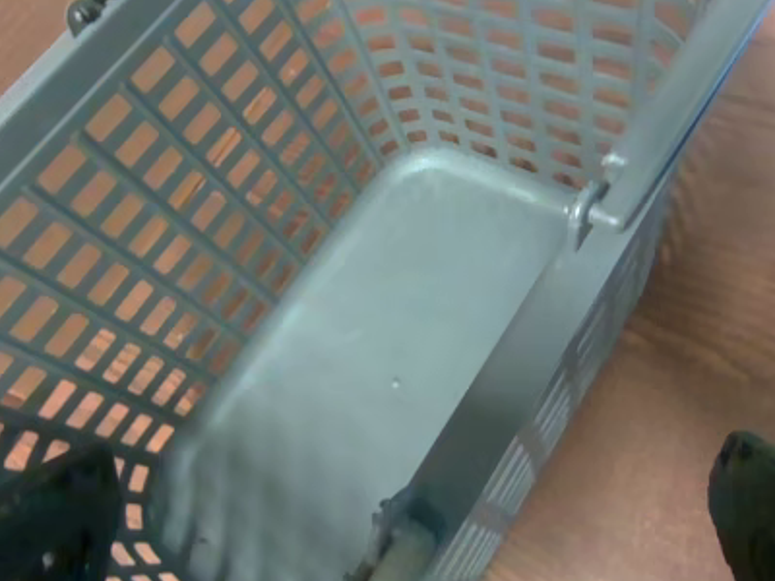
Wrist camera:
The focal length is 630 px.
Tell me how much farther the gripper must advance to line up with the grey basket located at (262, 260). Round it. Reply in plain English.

Counting only the direction the gripper points, the grey basket located at (262, 260) is ahead of the jaw tips by 34 centimeters.

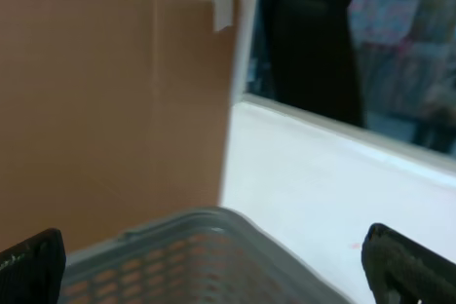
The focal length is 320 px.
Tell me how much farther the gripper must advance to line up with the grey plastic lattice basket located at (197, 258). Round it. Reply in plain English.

Counting only the direction the gripper points, the grey plastic lattice basket located at (197, 258) is ahead of the jaw tips by 28 centimeters.

